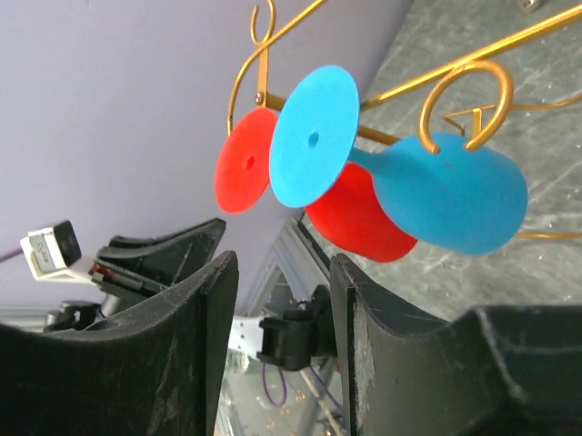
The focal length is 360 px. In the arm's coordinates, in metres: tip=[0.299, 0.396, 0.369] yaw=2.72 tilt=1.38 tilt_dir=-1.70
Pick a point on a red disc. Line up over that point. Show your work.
Red disc: at (241, 176)
Going straight down, the gripper lands: right of the image
Offset right in the image ≈ -0.087 m
Offset up in the image ≈ 0.075 m
Image right, in the arm's axes = (cos(yaw), sin(yaw)) = (cos(2.72), sin(2.72)) = (-0.912, 0.409)
Image up, in the arm's axes = (-sin(yaw), cos(yaw)) = (-0.409, -0.912)
Move = offset right * image right + offset up * image up = -0.087 * (-0.912, 0.409) + 0.075 * (-0.409, -0.912) = (0.049, -0.104) m
New position = tip + move = (0.299, 0.396) + (0.049, -0.104) = (0.348, 0.292) m
Distance to move = sqrt(0.049^2 + (-0.104)^2) = 0.115 m
Lined up already (within 0.02 m)? 0.115 >= 0.02, so no
